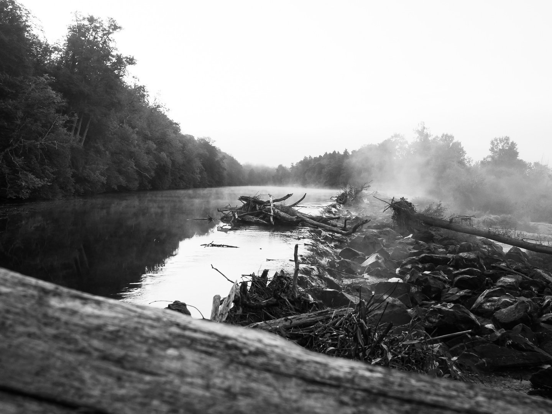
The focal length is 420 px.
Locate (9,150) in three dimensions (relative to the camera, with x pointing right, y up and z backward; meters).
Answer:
(-12.86, 2.75, -20.83)

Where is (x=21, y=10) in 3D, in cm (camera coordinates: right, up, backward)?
(-1401, 1085, -2372)

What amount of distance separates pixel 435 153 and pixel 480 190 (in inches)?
1776

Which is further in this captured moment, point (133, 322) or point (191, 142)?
point (191, 142)

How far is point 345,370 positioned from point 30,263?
392 inches

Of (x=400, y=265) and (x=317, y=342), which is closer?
(x=317, y=342)

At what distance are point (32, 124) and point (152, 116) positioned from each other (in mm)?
33269

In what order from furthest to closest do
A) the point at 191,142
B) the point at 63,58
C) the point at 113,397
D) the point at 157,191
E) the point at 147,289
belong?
the point at 191,142
the point at 157,191
the point at 63,58
the point at 147,289
the point at 113,397

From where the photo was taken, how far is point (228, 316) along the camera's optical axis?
4375 millimetres

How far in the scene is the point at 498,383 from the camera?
16.2 feet

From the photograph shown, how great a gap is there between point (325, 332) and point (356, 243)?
11.7 meters

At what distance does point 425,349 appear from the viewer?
3707 millimetres

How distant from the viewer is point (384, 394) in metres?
1.01

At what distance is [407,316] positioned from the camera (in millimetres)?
6135

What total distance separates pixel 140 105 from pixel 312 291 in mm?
44505

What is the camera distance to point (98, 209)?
21.9 m

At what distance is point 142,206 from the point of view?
82.8 ft

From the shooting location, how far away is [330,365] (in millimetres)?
1073

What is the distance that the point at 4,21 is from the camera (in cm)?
2190

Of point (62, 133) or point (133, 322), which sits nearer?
point (133, 322)

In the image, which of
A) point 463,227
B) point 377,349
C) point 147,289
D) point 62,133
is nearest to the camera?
point 377,349

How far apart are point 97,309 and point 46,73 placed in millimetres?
33141

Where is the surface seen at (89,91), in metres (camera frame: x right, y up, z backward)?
(-13.82, 8.64, -31.72)
